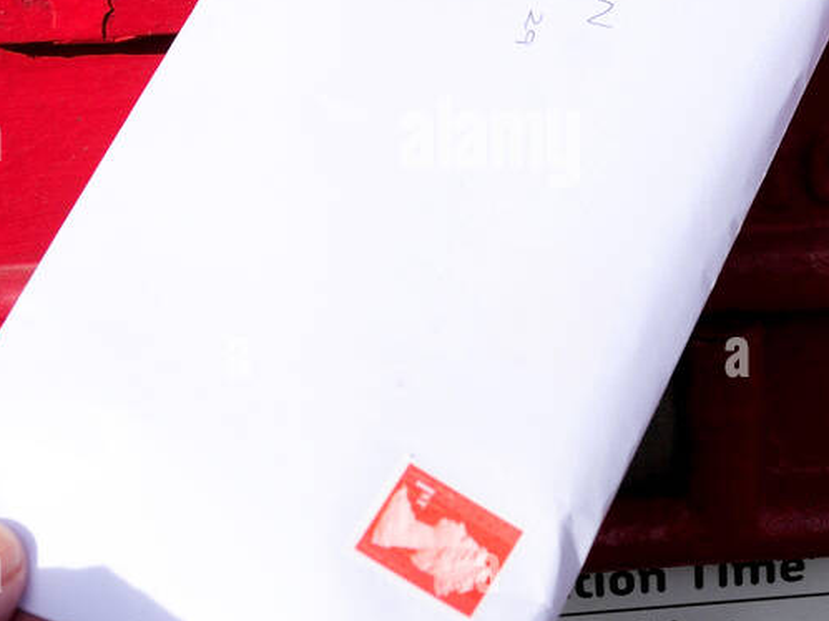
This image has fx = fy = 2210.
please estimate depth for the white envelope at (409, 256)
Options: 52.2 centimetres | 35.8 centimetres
35.8 centimetres
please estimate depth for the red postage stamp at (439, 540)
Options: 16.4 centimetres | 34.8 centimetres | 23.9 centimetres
34.8 centimetres
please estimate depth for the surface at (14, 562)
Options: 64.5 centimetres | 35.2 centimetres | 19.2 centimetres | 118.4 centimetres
35.2 centimetres
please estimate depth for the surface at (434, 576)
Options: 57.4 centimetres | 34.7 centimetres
34.7 centimetres
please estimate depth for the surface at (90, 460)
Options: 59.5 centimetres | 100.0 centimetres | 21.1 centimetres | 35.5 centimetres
35.5 centimetres
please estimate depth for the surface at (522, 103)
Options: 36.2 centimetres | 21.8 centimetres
36.2 centimetres
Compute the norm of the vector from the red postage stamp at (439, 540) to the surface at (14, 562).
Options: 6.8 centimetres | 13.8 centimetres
6.8 centimetres
